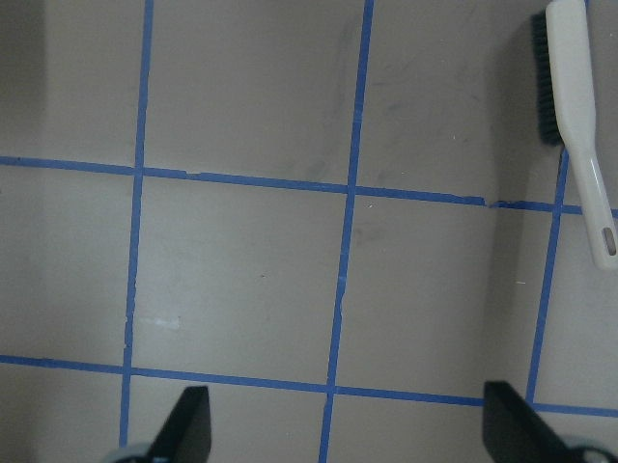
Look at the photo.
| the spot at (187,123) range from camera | 50.6 centimeters |
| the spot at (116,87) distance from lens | 50.2 centimeters |
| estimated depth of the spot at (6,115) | 50.5 centimeters |
